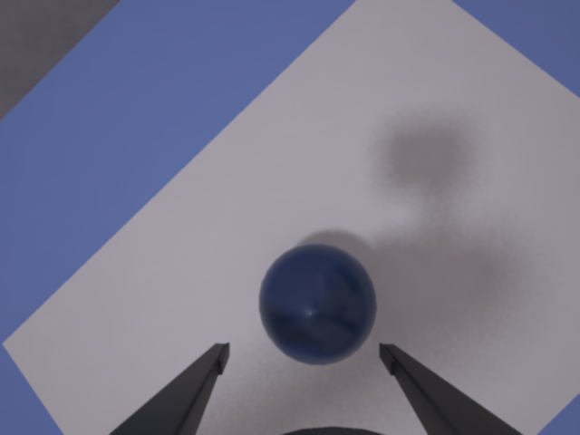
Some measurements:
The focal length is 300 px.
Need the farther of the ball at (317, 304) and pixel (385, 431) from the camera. Pixel (385, 431).
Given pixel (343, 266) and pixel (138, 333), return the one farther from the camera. Pixel (138, 333).
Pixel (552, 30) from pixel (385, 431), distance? About 295 mm.
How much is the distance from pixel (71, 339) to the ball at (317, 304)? About 199 mm.
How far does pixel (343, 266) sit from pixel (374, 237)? About 63 mm.
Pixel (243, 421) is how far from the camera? About 202 mm.
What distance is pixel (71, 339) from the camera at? About 222 mm.
